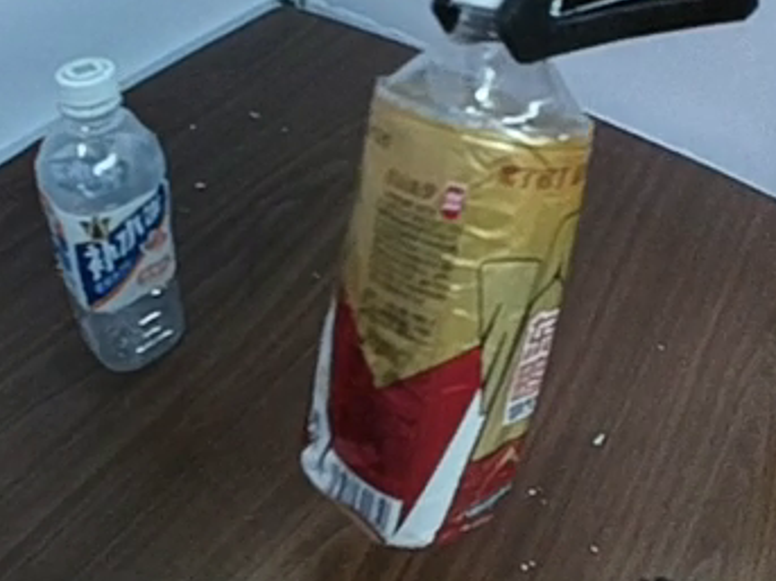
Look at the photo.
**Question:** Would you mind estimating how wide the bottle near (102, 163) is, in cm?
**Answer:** approximately 6.5 cm

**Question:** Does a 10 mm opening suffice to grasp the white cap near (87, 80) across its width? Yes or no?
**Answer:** no

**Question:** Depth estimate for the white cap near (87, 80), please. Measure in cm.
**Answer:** approximately 35.1 cm

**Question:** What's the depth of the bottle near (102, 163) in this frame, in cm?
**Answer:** approximately 37.0 cm

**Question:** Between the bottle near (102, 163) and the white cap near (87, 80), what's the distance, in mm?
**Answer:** approximately 44 mm

